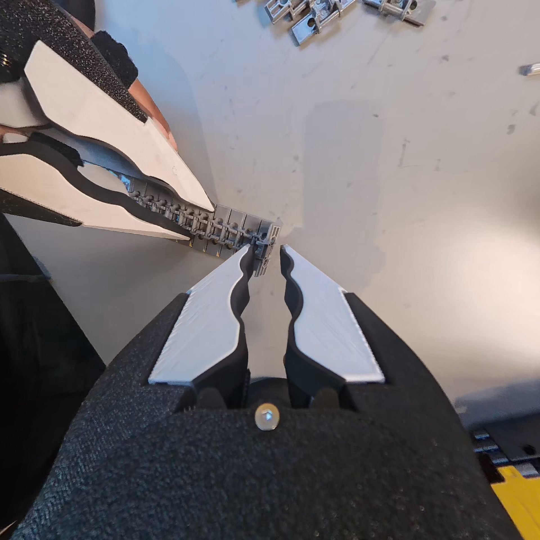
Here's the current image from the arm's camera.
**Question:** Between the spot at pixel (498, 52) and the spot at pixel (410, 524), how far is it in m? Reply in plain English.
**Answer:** It comes to 0.208 m.

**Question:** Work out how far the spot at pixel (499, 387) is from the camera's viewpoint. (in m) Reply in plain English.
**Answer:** Roughly 0.153 m.

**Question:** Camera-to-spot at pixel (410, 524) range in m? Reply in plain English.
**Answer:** Estimated at 0.038 m.

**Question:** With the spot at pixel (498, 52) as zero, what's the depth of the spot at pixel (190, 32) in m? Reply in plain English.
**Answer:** 0.031 m, approximately.

